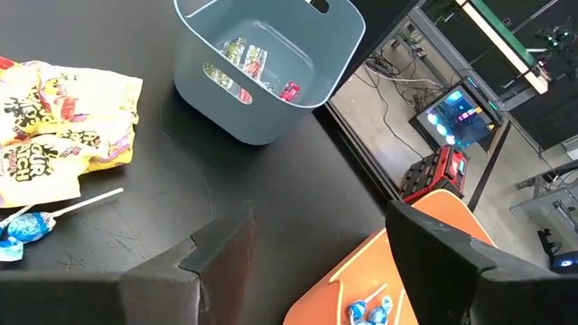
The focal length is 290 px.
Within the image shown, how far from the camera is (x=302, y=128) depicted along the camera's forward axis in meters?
0.462

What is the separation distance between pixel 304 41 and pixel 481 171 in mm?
2890

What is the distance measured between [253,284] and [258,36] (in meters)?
0.397

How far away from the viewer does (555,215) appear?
105.50 inches

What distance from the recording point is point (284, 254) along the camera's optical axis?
0.337 metres

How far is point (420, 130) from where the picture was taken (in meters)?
2.591

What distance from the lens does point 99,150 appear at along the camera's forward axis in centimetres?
25.0

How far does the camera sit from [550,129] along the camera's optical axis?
3329mm

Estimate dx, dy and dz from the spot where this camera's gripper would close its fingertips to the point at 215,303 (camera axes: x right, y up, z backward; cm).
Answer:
(-2.8, -1.3, 4.3)

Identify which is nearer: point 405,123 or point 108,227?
point 108,227

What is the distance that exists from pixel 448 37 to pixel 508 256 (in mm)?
3102

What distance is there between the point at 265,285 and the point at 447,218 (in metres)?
0.246

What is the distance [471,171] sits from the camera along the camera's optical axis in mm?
2654

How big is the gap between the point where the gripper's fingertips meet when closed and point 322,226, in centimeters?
28.6

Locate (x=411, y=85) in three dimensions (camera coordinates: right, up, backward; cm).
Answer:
(118.6, 78.6, -292.7)

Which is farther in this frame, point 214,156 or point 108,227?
point 214,156

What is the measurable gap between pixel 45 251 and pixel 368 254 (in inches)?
13.50

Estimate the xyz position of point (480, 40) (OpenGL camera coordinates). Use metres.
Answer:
(1.582, 1.046, -2.456)

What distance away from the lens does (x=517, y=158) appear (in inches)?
137.67

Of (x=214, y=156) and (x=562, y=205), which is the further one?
(x=562, y=205)

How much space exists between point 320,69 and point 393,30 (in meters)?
1.334

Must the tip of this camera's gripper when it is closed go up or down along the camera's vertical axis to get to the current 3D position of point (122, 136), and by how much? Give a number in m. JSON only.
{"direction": "up", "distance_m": 0.043}

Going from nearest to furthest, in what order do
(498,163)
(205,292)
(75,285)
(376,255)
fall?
(75,285), (205,292), (376,255), (498,163)

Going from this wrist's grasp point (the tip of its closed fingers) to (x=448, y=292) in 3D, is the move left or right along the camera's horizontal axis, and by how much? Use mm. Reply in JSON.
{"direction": "right", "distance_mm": 28}

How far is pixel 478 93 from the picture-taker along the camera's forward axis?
2345 mm

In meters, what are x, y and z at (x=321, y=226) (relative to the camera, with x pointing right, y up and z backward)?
(0.037, -0.082, -0.385)

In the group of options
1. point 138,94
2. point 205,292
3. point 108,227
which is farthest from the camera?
point 138,94
